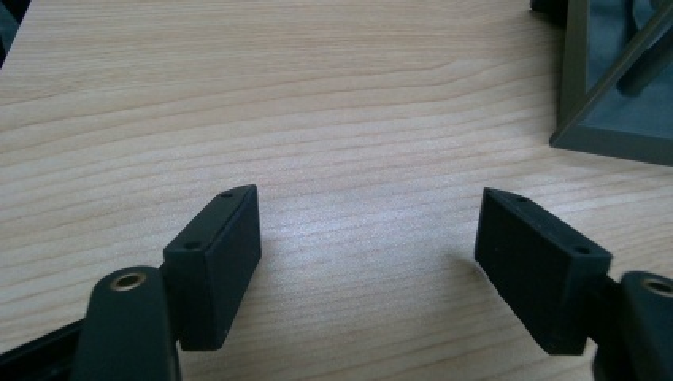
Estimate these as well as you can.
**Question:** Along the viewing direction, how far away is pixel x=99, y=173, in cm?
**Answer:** That's 12.2 cm.

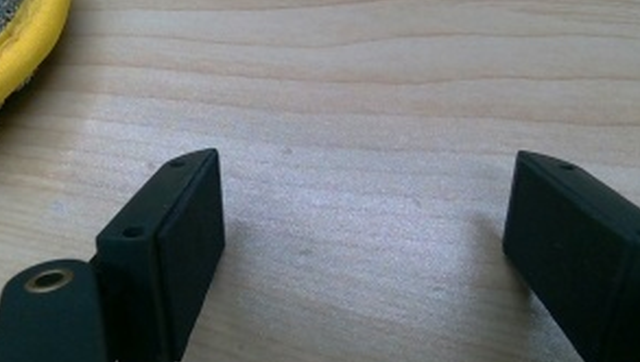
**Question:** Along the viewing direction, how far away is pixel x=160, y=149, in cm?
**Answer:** That's 11.9 cm.

